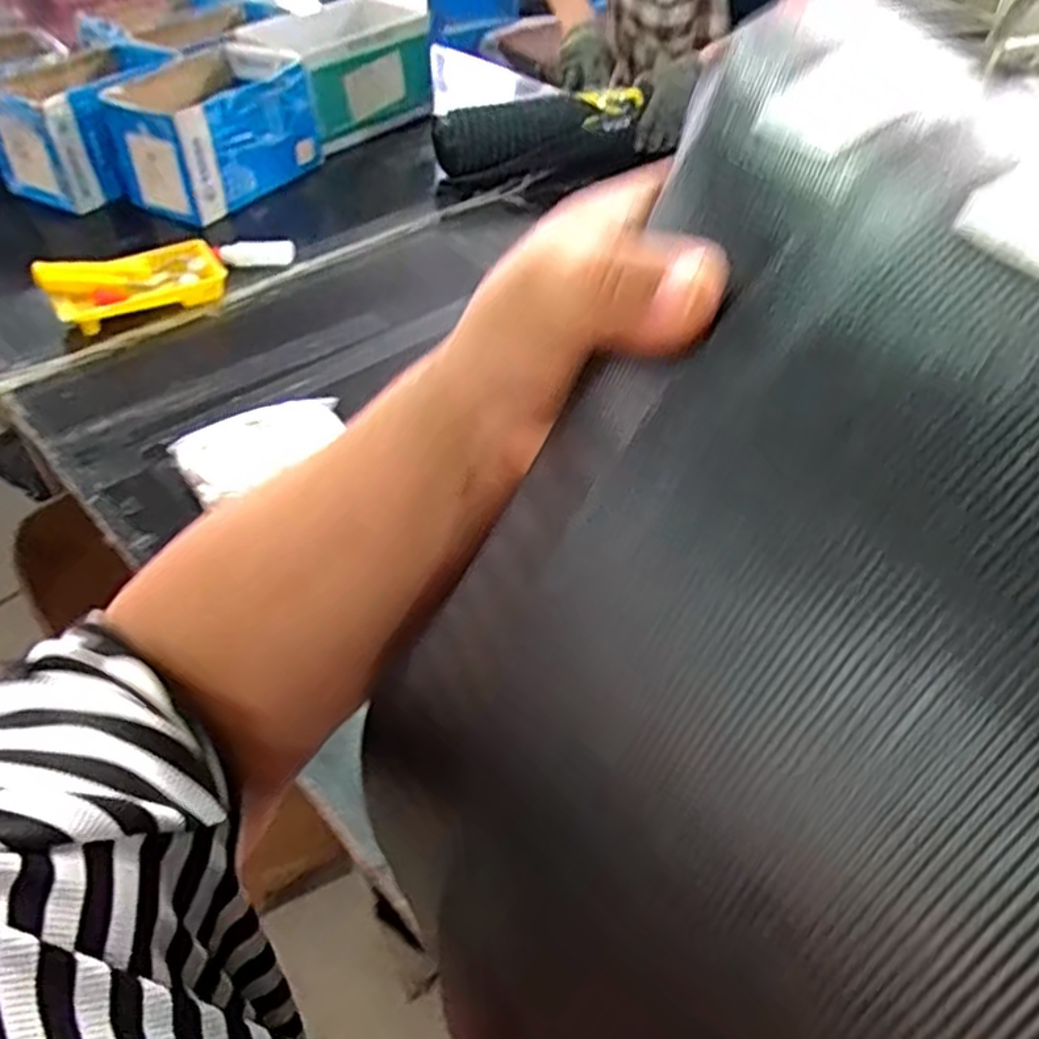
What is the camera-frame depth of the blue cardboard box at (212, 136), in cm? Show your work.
Edge pixels: (120, 173), (313, 94)
Actual span parallel to the image plane ≈ 29.3 cm
Span in pixels = √((313 - 120)² + (173 - 94)²) = 209 px
Focal length ≈ 810 px
Depth = focal length × actual span / span in pixels = 810 × 29.3 / 209 = 113.6 cm
